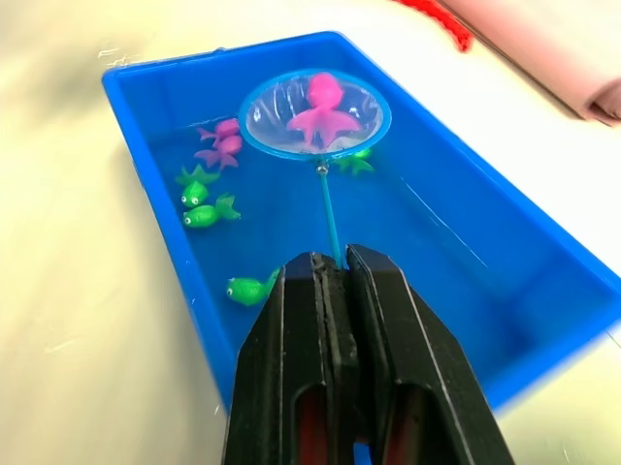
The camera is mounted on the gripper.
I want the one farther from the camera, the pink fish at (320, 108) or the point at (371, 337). pink fish at (320, 108)
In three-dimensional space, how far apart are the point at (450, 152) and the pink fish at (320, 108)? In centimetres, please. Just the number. 11.1
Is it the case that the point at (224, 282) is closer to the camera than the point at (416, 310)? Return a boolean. false
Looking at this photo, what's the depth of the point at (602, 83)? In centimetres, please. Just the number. 42.2
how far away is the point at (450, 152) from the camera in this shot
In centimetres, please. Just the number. 25.8
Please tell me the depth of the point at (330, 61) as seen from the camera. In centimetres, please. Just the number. 32.7
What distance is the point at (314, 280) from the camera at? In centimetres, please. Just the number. 7.4
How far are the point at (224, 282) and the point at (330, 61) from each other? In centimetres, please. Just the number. 21.1
